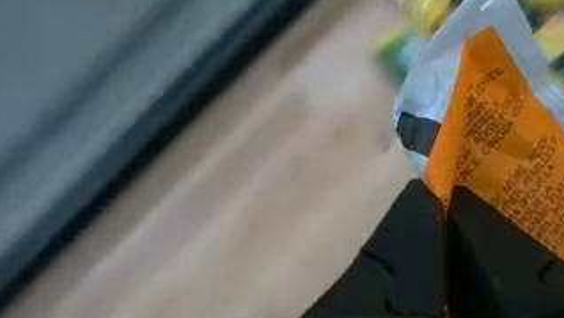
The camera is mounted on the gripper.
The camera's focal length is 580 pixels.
Measured point to point, the surface at <219, 79> and the orange tea sachet at <541, 166> are 24.0 centimeters apart.
The camera is separated from the orange tea sachet at <541, 166> by 10.7 centimeters.
The range from the camera to the surface at <36, 43> is 190.3 centimeters.
In this photo, of the surface at <9, 68> and the surface at <442, 82>, the more distant one is the surface at <9, 68>.
distance from the surface at <442, 82> to the surface at <509, 295> is roughly 4.8 centimeters
The depth of the surface at <490, 144> is 10.4 centimeters.
Between the surface at <490, 144> and the surface at <142, 180>, the distance is 26.3 centimeters.
The direct distance between the surface at <9, 68> and the surface at <36, 43> works out to 11.1 centimeters.
